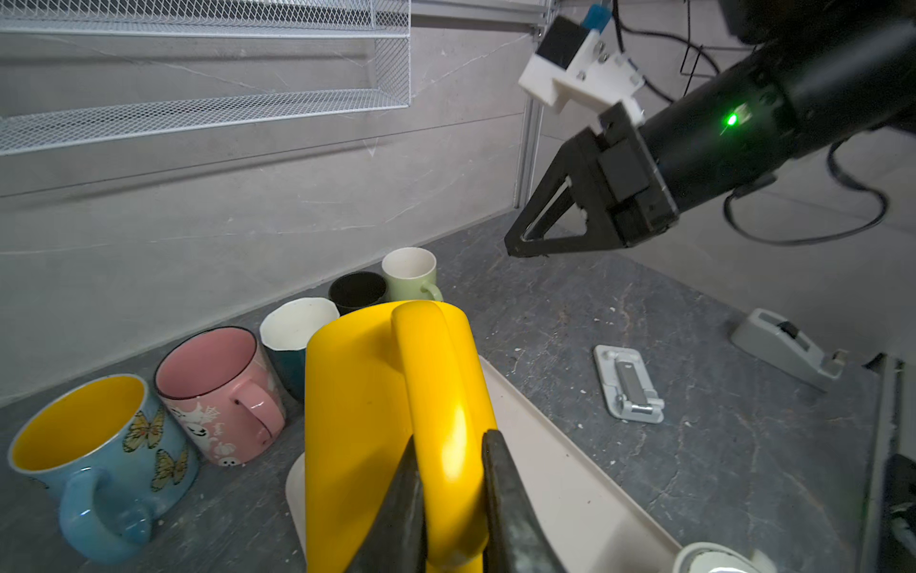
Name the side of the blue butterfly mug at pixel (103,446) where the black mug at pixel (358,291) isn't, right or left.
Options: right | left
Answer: left
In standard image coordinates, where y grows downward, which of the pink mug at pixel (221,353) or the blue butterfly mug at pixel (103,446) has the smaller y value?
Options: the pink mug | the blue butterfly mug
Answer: the pink mug
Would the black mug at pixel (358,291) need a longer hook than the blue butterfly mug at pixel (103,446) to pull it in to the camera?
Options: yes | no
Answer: yes
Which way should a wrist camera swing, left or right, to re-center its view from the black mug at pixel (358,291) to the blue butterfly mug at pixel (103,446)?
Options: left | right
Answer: left
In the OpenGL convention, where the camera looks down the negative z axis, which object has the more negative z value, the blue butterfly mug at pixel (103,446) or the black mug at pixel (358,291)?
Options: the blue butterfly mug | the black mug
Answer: the black mug
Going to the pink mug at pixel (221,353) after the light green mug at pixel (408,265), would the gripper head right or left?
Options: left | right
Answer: left
